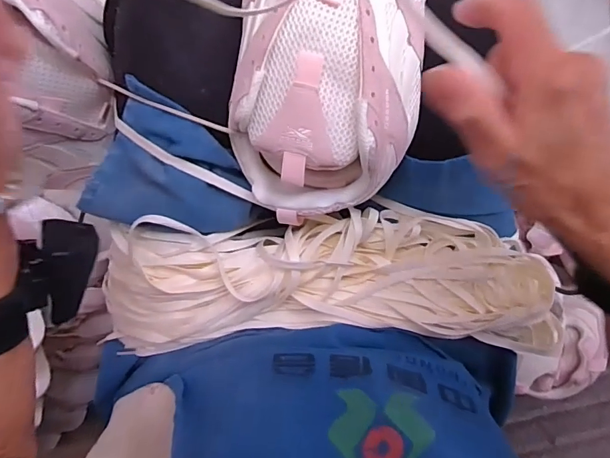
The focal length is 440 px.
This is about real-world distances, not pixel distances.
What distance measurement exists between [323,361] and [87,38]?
0.301m

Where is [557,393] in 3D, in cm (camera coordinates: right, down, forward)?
(36.6, 23.8, 62.0)

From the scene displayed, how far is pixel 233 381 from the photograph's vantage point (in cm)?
30.6

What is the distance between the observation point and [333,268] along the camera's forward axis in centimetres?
36.1

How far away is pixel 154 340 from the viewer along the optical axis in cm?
38.7

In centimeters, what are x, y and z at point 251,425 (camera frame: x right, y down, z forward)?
(-3.2, 12.0, 27.5)

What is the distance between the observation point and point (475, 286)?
0.355 meters

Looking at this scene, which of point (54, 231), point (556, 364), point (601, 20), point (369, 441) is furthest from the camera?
point (601, 20)

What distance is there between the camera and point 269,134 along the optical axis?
0.967 feet

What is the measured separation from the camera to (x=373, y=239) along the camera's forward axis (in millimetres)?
366

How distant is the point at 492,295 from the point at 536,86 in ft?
0.675

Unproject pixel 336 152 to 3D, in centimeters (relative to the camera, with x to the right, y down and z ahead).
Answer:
(2.1, -5.0, 28.9)

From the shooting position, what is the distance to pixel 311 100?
28.1 cm

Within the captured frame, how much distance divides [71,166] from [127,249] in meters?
0.099

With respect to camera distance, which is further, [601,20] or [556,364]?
[601,20]

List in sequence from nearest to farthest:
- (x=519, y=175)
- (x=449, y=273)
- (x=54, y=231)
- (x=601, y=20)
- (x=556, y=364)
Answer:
1. (x=519, y=175)
2. (x=54, y=231)
3. (x=449, y=273)
4. (x=556, y=364)
5. (x=601, y=20)

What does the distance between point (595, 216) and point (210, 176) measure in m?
0.254

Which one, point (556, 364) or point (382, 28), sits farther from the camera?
point (556, 364)

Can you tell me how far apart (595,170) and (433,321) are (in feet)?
0.628

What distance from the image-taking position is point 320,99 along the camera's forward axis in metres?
0.280

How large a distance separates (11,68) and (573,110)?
265mm

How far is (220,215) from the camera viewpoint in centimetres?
35.5

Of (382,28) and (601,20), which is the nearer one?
(382,28)
